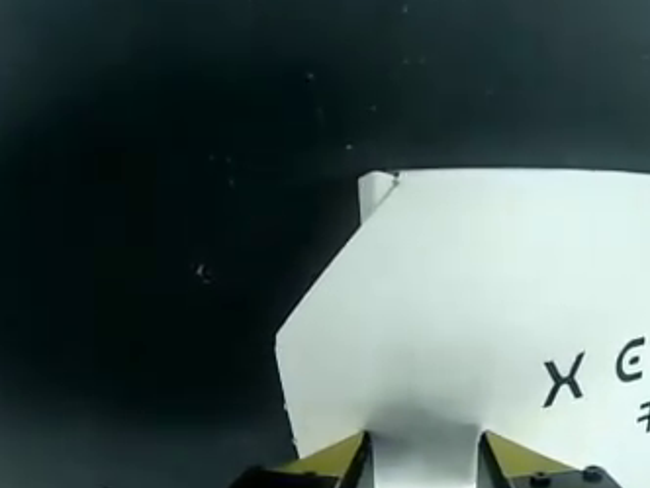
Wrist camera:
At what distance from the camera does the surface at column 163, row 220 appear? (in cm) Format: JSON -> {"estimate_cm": 13}
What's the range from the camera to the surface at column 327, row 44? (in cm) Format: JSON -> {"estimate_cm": 13}
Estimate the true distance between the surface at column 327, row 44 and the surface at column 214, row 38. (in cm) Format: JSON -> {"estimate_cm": 4}
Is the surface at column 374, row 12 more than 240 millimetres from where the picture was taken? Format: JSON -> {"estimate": false}
